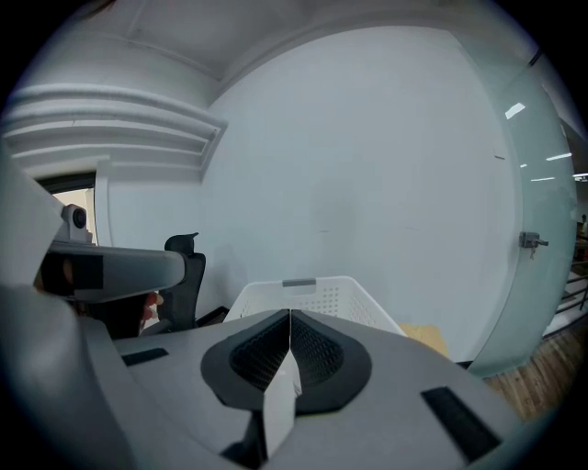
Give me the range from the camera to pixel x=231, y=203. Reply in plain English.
Along the camera's viewing axis, pixel x=231, y=203 is 1048 millimeters out.

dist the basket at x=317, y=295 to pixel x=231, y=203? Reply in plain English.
The vector from the basket at x=317, y=295 to pixel x=231, y=203 has a length of 1002 millimeters.

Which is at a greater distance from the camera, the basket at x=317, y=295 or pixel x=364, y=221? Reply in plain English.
Of the basket at x=317, y=295 and pixel x=364, y=221, the more remote from the camera is pixel x=364, y=221.

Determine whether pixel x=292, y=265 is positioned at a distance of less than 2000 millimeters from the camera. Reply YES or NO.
YES

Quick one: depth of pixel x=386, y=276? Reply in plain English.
The photo places pixel x=386, y=276 at a depth of 640 millimeters.

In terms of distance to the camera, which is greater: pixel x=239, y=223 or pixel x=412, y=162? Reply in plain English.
When pixel x=239, y=223 and pixel x=412, y=162 are compared by camera distance, the farther is pixel x=239, y=223.

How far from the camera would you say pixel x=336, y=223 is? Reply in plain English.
Pixel x=336, y=223 lies at roughly 715 millimeters from the camera.

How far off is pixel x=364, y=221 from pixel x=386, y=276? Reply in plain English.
The straight-line distance between pixel x=386, y=276 and pixel x=364, y=221 is 316 millimeters.

